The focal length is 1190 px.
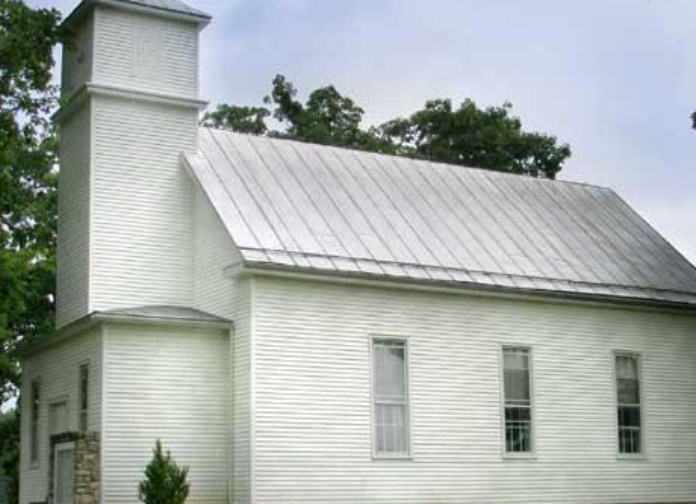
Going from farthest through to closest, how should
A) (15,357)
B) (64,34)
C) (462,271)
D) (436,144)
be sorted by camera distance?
1. (436,144)
2. (15,357)
3. (462,271)
4. (64,34)

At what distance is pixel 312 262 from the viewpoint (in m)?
22.6

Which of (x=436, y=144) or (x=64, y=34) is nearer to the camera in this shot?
(x=64, y=34)

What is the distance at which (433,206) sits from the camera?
2714 centimetres

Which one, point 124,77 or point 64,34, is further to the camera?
point 124,77

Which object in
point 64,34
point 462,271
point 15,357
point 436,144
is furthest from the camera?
point 436,144

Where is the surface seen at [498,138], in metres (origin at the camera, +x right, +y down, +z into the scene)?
(4.83, -3.63, 38.23)

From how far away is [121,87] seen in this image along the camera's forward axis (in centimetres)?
2471

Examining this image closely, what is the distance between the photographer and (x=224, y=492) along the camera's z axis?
22540 mm

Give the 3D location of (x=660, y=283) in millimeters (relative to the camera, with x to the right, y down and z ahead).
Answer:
(7340, 743, 27728)

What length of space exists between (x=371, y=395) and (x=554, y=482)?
494 cm

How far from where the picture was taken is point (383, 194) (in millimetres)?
26923

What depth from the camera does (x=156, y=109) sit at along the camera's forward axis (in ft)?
82.5

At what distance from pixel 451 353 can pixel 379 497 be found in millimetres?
3381

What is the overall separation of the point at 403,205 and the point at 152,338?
23.2 ft

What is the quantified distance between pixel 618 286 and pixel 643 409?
113 inches

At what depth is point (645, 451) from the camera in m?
26.6

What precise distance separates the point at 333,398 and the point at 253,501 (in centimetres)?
255

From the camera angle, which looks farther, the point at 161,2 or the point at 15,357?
the point at 15,357

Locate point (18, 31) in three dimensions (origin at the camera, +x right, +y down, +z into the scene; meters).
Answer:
(-5.95, -3.99, 22.07)

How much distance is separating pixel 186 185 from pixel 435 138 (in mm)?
15636

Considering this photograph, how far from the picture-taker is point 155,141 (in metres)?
25.0

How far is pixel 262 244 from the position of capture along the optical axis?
22.5m
